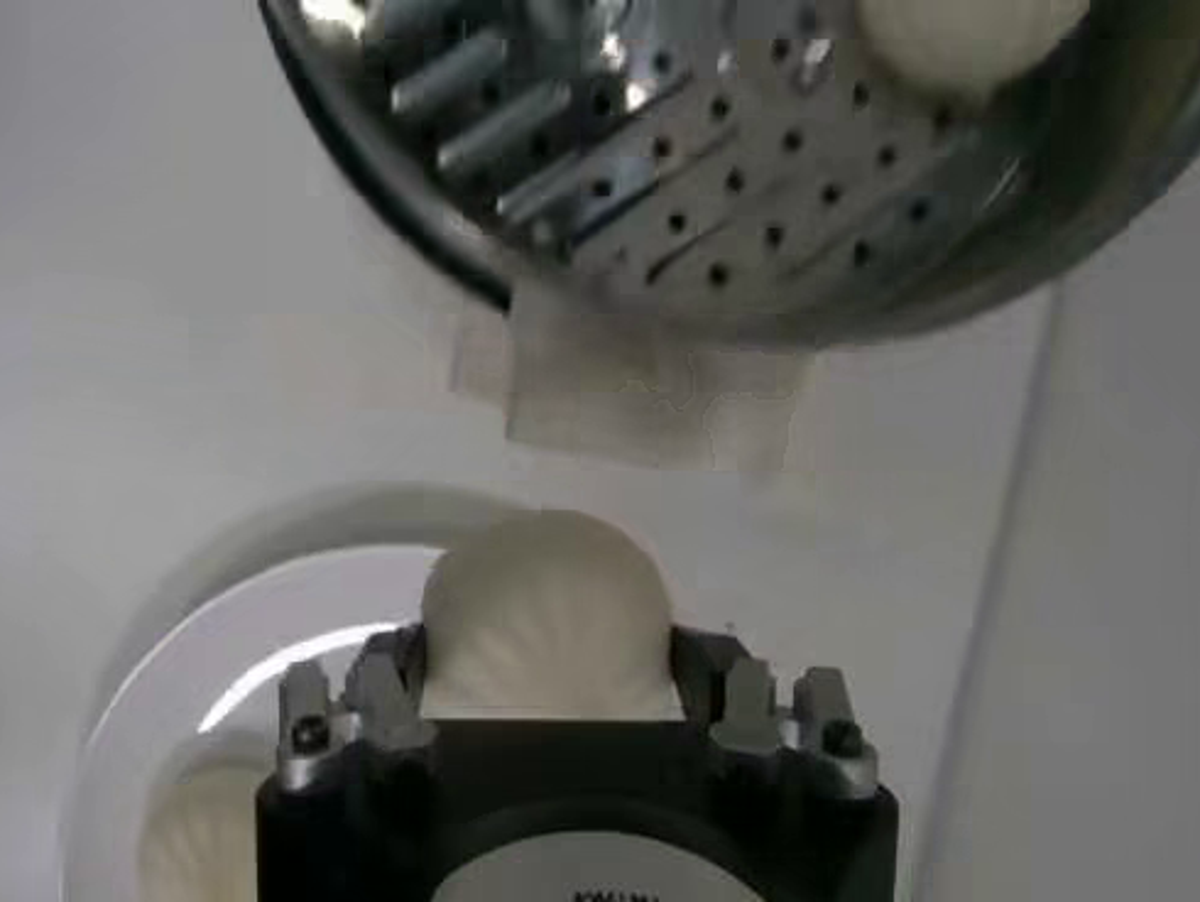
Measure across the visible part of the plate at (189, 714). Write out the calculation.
Real span ≈ 21.0 cm
Edge pixels: (61, 861), (369, 548)
Span in the image = √((369 − 61)² + (861 − 548)²) = 439 px
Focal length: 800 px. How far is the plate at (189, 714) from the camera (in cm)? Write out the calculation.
Distance from the camera = focal length × real span / span in the image = 800 × 21.0 / 439 = 38.3 cm
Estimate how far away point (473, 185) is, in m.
0.26
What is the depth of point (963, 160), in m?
0.28
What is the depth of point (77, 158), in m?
0.38
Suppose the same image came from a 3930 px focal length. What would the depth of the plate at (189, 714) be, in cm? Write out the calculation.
Distance from the camera = focal length × real span / span in the image = 3930 × 21.0 / 439 = 188.0 cm
